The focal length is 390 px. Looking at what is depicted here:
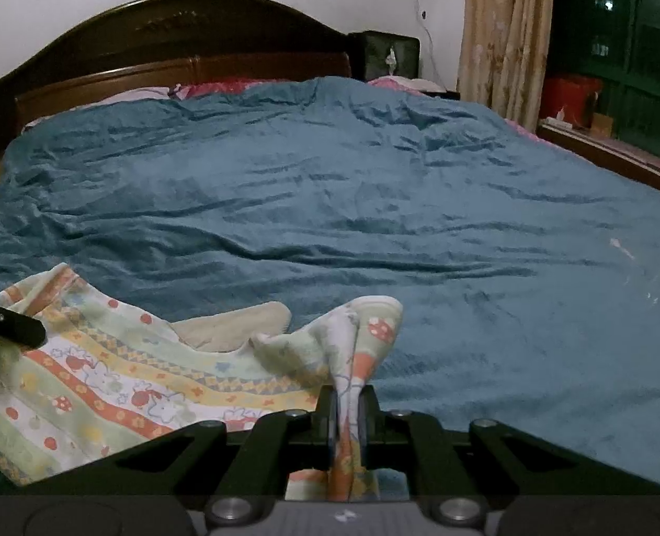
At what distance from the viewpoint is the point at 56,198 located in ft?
2.435

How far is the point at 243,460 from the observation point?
6.9 cm

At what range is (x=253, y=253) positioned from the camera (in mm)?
493

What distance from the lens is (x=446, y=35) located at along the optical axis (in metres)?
2.123

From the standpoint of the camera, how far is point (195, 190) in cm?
68.7

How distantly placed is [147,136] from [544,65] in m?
1.911

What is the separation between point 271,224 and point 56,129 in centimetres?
127.1

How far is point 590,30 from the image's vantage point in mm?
1745

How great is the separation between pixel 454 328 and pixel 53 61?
6.523 ft

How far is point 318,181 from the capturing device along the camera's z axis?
716 millimetres

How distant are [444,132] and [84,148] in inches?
46.67

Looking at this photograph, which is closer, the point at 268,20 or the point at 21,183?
the point at 21,183

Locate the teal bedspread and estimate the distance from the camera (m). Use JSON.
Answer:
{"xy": [398, 211], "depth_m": 0.620}

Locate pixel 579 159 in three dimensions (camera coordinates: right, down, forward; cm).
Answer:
(65.3, -30.5, 84.8)

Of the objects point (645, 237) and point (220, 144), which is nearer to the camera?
point (645, 237)

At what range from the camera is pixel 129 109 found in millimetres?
1337

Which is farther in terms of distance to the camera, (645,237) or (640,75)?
(640,75)

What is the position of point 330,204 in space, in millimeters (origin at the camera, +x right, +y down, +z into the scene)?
(1, -105, 632)
